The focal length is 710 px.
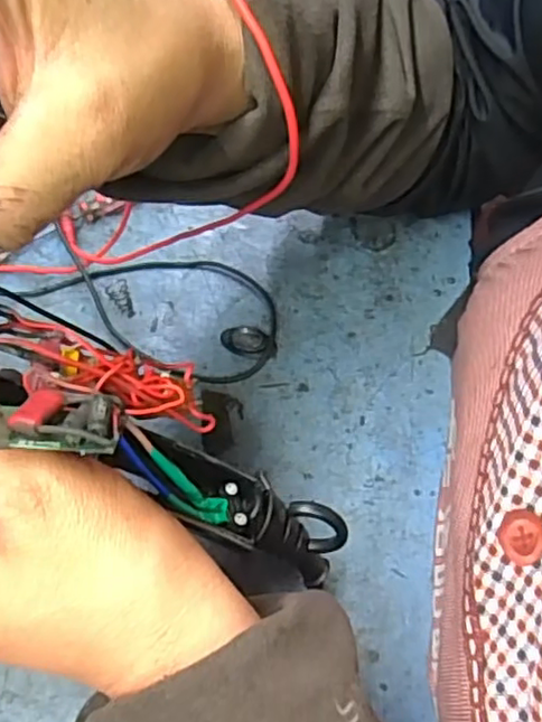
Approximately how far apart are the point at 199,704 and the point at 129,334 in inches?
9.90

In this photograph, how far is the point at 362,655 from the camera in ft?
1.09

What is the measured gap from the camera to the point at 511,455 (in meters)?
0.24

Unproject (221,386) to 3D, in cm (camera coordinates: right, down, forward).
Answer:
(-2.9, 1.4, 39.9)

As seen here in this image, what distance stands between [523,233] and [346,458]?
5.60 inches

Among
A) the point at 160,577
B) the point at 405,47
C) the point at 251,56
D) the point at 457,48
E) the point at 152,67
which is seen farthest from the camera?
the point at 457,48

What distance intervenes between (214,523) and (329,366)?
0.15 meters

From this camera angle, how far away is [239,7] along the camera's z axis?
0.784 feet

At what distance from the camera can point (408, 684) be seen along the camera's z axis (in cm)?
32.6

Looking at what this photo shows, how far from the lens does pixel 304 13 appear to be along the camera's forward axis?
254 mm

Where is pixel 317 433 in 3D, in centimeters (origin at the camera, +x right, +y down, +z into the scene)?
(2.4, 3.9, 38.6)

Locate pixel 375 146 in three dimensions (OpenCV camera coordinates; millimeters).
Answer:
(46, -96, 321)

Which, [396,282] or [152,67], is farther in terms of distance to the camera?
[396,282]

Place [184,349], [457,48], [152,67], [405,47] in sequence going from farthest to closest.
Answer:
[184,349]
[457,48]
[405,47]
[152,67]

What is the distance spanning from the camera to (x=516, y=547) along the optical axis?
0.781 ft

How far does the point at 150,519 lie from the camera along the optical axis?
0.23 m

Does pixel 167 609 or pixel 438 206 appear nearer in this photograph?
pixel 167 609

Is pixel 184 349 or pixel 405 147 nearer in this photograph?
pixel 405 147

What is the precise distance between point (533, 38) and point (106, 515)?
0.913 ft

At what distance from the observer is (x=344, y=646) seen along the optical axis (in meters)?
0.23

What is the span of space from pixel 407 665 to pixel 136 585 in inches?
6.63

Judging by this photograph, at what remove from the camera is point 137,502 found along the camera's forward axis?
228 mm

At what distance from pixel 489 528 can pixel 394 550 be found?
0.382ft
